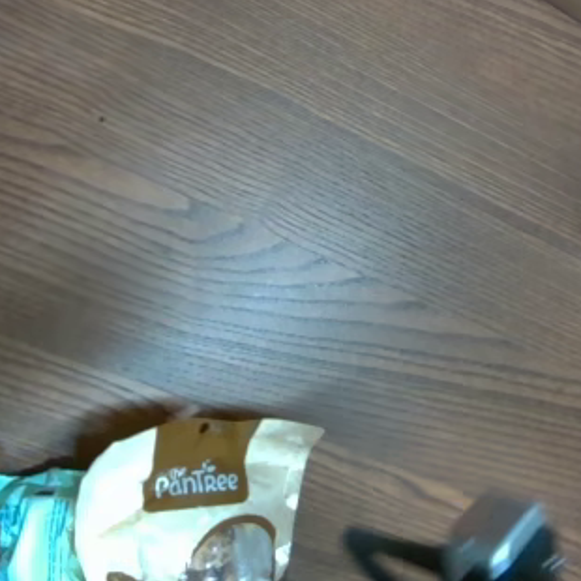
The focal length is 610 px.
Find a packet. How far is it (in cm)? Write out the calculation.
Pixel: (190, 490)
Endpoints: (75, 525), (293, 525)
Apparent size = 293 − 75 = 218 px
Physical size ≈ 14.0 cm
Distance from the camera = focal length × physical size / apparent size = 610 × 14.0 / 218 = 39.2 cm
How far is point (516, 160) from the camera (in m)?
0.469
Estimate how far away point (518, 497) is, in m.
0.482
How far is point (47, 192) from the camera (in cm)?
37.2
